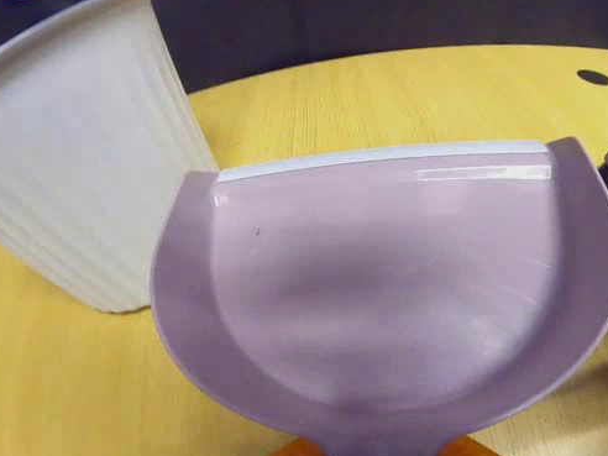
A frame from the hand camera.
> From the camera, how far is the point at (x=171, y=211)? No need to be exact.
0.18 m
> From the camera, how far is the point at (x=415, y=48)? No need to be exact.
0.49 m
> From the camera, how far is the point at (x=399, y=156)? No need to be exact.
0.18 m
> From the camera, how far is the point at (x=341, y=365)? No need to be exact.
0.15 m
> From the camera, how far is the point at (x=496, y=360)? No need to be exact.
0.14 m
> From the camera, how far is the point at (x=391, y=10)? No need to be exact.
0.43 m
